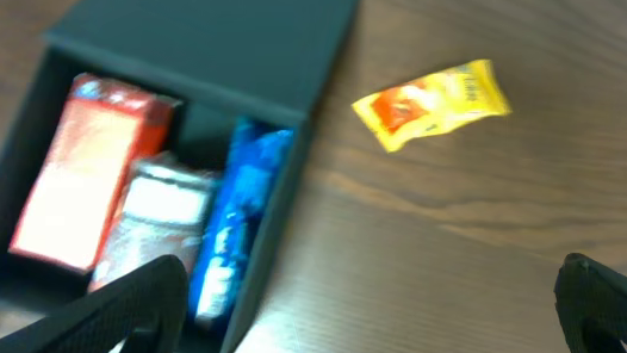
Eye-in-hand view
Does the small yellow packet lie within 110 millimetres of the gripper's fingertips in a direct line?
1) Yes
2) No
Answer: 2
Can you tell me if the small yellow packet is right or left of the dark box located at (211, 24) in this shot?
1) right
2) left
Answer: 1
relative to the small yellow packet, is the dark box located at (211, 24) down or up in the photo
1) up
2) down
Answer: 1
